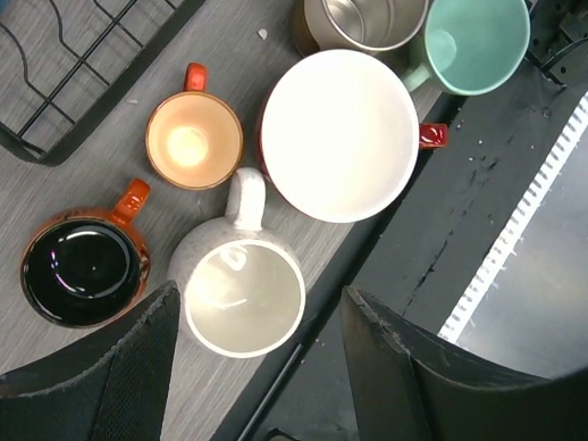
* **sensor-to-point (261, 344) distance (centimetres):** 29
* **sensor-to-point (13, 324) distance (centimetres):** 31
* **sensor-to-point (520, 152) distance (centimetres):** 43
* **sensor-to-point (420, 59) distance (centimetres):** 34
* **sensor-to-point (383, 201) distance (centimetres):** 31
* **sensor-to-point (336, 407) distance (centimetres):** 40
